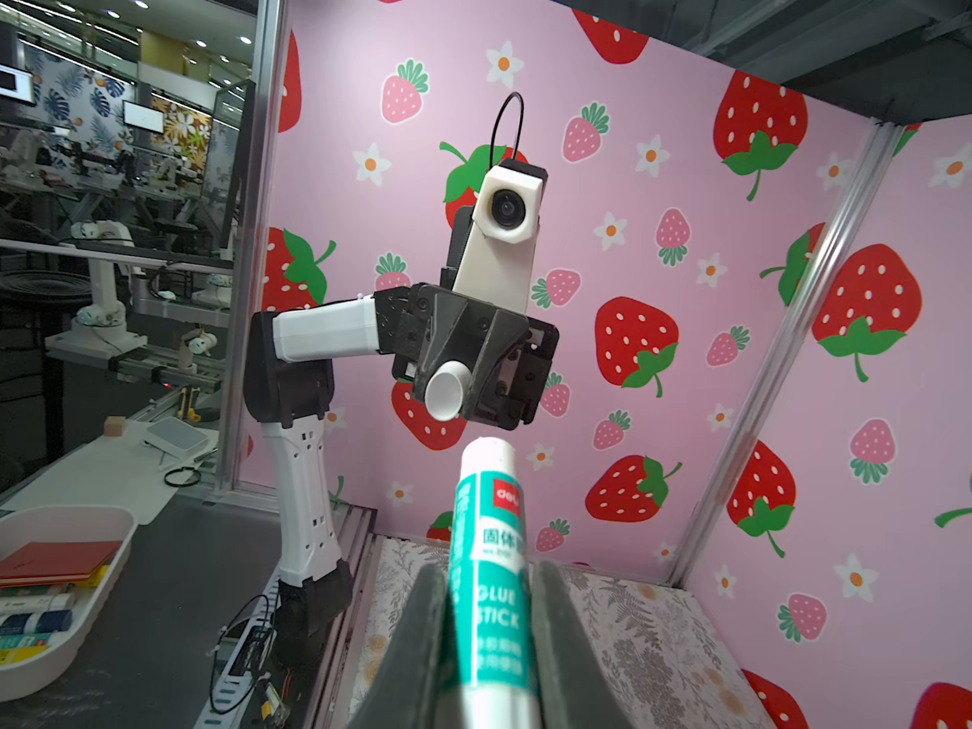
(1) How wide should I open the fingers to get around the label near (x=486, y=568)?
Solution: approximately 1.5 cm
